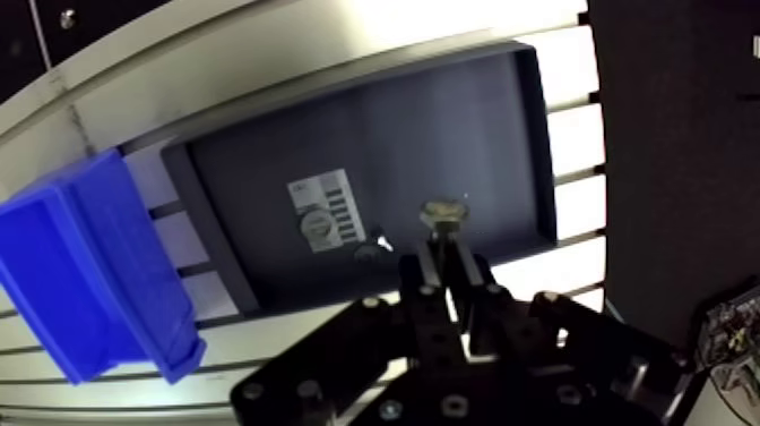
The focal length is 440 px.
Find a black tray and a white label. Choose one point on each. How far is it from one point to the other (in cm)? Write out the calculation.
Black tray: at (474, 147), depth ≈ 24.5 cm
White label: at (328, 202), depth ≈ 26.1 cm
Gap in the image plane ≈ 9.1 cm
Depth gap = 26.1 - 24.5 = 1.6 cm
Distance = √(gap in the image plane² + depth gap²) = √(9.1² + 1.6²) = 9.2 cm
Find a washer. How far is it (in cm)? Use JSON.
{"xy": [317, 229], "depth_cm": 27.0}
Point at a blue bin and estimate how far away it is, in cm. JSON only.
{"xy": [80, 283], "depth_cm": 29.5}
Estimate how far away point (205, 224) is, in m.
0.245
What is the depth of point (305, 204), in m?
0.262
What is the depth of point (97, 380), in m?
0.371
